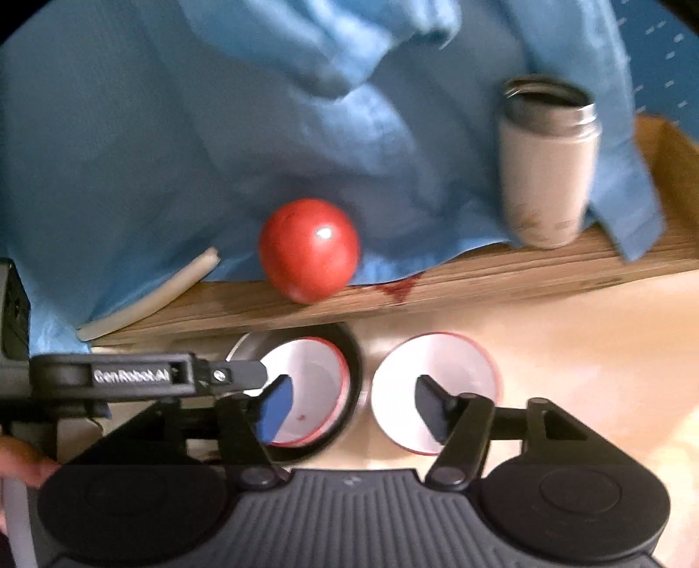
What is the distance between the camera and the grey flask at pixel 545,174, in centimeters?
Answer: About 14.5 cm
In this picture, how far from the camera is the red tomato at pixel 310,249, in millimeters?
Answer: About 192 mm
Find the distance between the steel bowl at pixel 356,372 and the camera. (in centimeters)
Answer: About 20.7 cm
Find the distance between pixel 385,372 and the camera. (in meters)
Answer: About 0.216 m
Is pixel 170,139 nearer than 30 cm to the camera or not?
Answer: Yes
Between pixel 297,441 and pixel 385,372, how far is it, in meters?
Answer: About 0.075 m
